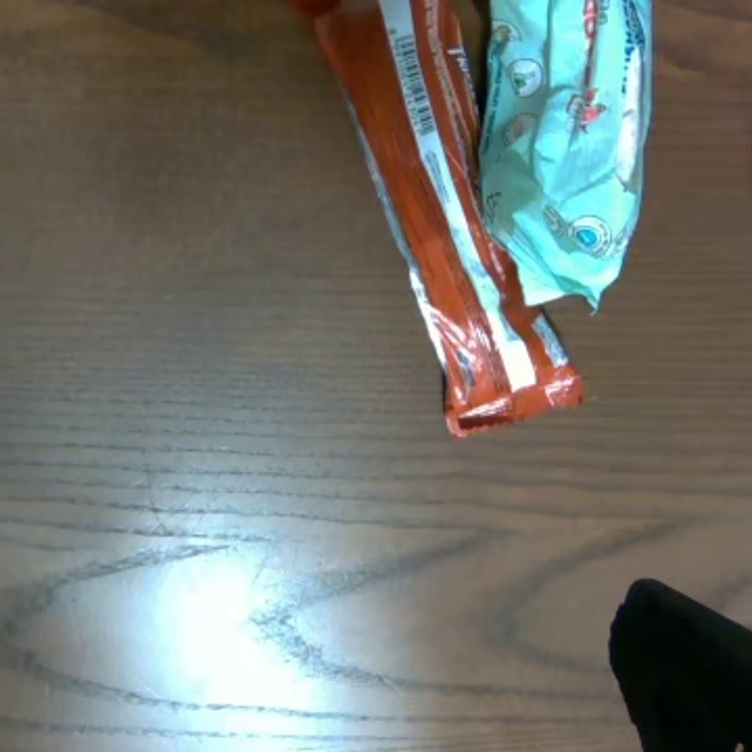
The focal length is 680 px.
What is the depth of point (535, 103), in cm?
21.3
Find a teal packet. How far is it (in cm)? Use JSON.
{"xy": [571, 44], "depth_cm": 20.5}
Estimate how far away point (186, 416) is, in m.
0.257
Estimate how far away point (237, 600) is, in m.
0.275
